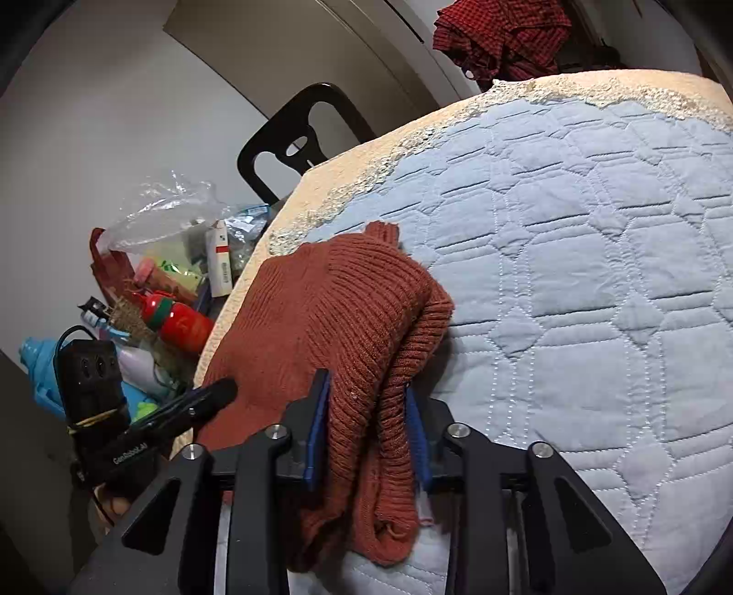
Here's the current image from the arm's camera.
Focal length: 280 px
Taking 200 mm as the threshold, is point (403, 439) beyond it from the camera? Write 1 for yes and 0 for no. 0
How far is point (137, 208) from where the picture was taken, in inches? Maybe 13.6 in.
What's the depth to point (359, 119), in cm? 58.1 cm.
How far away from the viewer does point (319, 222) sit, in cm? That's 34.3 cm.
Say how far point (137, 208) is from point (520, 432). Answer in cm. About 56.6 cm.
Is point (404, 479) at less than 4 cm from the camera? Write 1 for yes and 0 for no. 0
